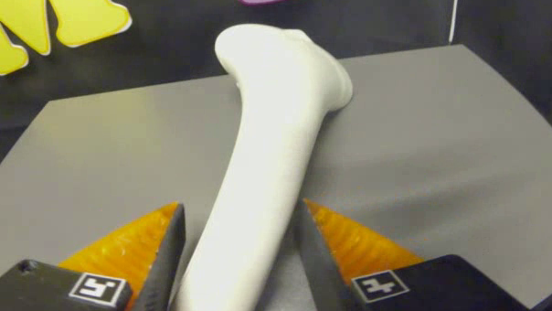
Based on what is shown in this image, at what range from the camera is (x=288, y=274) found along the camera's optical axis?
13.0cm

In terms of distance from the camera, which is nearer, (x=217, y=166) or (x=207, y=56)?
(x=217, y=166)

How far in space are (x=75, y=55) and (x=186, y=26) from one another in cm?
22.2

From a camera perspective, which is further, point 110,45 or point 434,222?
point 110,45

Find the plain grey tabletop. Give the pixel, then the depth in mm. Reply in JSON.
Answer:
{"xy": [453, 160], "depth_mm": 152}

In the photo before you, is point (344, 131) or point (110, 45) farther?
point (110, 45)

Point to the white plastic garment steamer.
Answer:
[261, 187]

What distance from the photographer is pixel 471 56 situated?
0.223 meters

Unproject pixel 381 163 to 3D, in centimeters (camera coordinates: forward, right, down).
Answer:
(16.3, 6.1, 0.7)

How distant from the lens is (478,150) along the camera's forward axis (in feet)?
0.502

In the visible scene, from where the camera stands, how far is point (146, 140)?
21.3 cm

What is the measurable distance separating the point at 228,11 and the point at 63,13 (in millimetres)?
291

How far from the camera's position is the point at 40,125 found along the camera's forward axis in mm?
255

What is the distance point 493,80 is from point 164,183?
271 millimetres

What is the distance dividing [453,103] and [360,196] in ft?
0.364

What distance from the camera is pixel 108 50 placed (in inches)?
16.57

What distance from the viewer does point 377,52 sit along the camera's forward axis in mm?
517

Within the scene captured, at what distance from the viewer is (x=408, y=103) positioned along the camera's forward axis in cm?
19.4

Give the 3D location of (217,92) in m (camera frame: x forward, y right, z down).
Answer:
(0.246, -0.050, -0.062)
